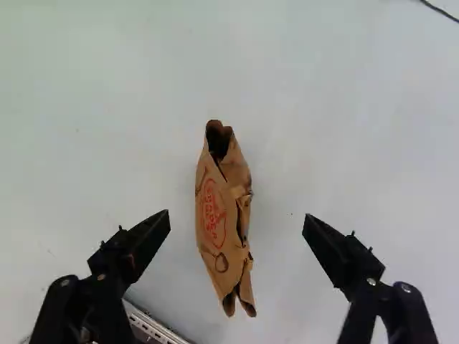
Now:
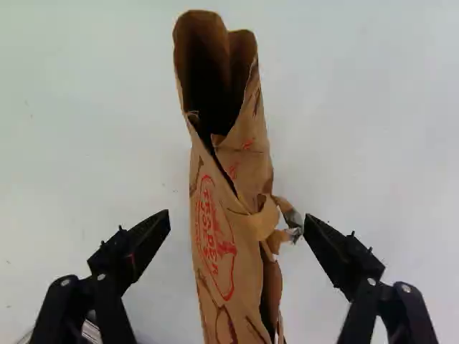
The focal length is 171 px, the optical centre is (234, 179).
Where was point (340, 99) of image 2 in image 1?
[296, 132]
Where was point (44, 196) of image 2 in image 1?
[85, 198]
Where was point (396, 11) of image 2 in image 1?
[331, 74]
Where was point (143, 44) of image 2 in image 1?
[165, 95]
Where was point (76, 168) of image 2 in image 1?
[113, 177]
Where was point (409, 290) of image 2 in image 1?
on the gripper
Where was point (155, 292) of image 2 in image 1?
[167, 271]
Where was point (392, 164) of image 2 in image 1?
[334, 174]
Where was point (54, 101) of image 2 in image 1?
[100, 130]
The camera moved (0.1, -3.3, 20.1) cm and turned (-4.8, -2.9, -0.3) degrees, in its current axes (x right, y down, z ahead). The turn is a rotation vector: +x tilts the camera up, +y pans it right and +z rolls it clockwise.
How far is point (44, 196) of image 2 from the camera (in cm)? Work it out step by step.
Match in image 1: (85, 198)
Lens distortion: too large to triangulate
Depth ≈ 44.8 cm
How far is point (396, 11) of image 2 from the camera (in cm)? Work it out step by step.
Match in image 1: (331, 74)
Lens distortion: too large to triangulate
Depth ≈ 41.9 cm
